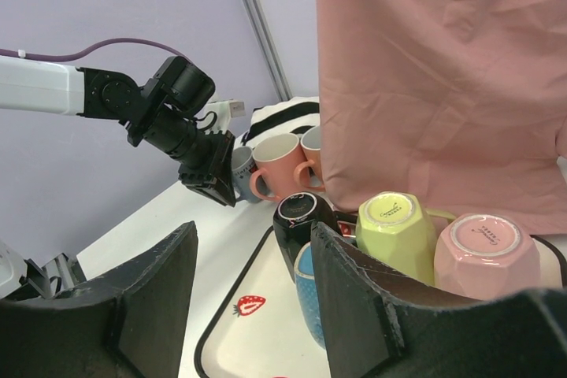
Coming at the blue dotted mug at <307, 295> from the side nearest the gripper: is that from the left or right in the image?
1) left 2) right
1) left

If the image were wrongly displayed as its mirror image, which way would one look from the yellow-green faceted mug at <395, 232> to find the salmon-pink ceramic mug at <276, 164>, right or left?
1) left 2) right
2) right

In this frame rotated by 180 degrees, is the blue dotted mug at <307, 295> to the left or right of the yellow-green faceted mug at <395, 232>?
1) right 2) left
1) right

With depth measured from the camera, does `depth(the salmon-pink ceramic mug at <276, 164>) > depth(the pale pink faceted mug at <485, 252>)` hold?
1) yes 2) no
1) yes

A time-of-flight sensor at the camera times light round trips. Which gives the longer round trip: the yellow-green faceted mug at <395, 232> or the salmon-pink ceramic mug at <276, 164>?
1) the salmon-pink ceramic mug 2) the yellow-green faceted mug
1) the salmon-pink ceramic mug

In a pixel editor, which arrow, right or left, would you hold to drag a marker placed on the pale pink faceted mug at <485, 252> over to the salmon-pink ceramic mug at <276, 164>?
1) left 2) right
1) left

